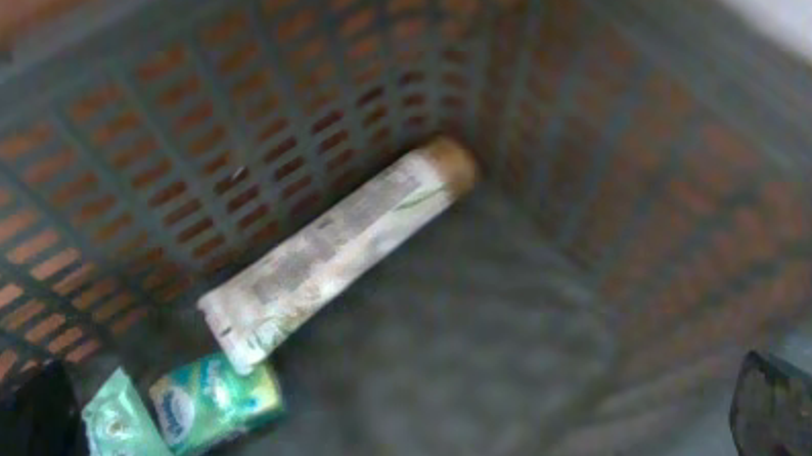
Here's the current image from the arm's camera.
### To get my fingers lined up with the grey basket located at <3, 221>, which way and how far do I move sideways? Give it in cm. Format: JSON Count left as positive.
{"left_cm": 20.8}

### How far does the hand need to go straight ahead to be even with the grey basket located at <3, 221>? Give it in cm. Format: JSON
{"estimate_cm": 21.6}

